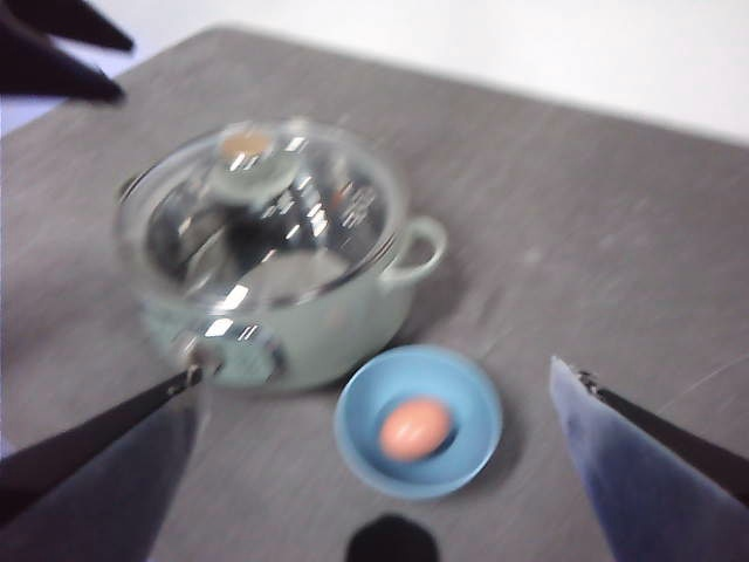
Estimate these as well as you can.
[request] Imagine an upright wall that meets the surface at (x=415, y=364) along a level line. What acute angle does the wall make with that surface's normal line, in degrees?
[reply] 72
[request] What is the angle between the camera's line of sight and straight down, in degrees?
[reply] 41
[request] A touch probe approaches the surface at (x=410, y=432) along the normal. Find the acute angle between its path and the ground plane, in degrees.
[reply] 74
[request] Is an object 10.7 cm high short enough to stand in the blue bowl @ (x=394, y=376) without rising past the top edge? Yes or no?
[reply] No
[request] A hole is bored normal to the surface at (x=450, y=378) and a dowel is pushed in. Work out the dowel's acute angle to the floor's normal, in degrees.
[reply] 69
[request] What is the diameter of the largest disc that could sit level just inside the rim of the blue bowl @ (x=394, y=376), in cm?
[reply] 11.2
